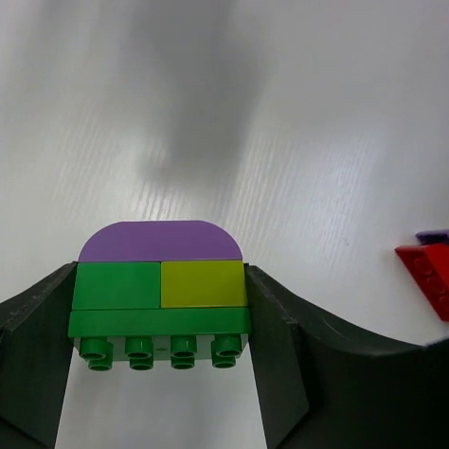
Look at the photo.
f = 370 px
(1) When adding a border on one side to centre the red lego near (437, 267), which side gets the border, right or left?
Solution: right
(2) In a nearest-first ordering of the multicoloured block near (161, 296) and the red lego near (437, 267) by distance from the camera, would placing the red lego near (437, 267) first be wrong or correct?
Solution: wrong
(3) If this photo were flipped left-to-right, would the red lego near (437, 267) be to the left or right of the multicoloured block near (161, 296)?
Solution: left
